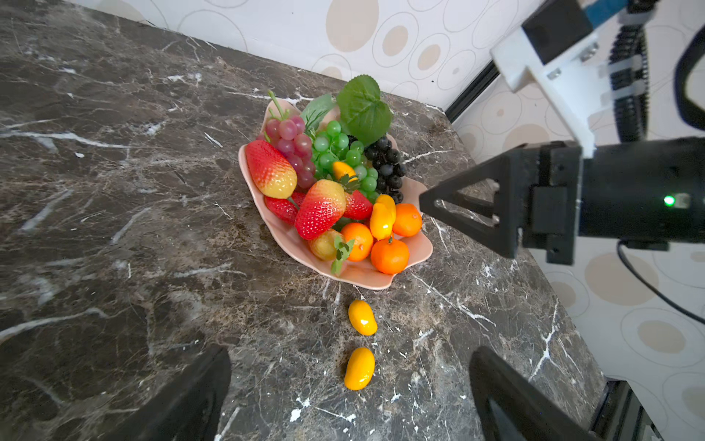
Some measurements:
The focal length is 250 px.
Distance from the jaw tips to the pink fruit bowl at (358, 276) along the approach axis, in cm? 14.4 cm along the approach axis.
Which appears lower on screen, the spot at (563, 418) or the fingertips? The spot at (563, 418) is lower in the photo.
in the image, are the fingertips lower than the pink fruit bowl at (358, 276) Yes.
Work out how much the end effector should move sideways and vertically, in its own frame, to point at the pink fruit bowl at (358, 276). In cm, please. The gripper should go 1.2 cm to the right and 7.6 cm down.
